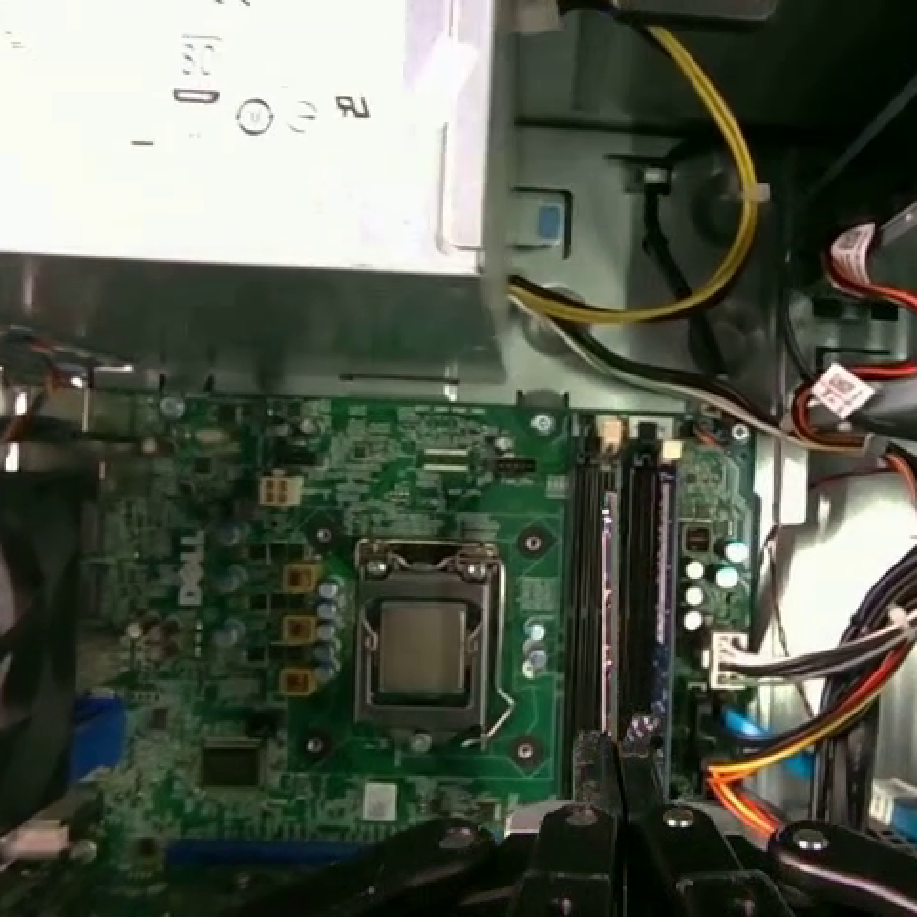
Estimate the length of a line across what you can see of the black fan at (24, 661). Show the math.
Actual size ≈ 9.2 cm
Edge pixels: (24, 472), (24, 820)
Size in the image = 820 - 472 = 348 px
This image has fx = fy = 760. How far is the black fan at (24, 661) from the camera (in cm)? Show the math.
Depth = focal length · actual size / size in the image = 760 · 9.2 / 348 = 20.1 cm
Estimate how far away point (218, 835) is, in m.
0.267
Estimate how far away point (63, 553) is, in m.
0.214
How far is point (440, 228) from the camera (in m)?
0.134
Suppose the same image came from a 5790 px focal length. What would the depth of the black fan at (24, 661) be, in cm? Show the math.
Depth = focal length · actual size / size in the image = 5790 · 9.2 / 348 = 153.1 cm
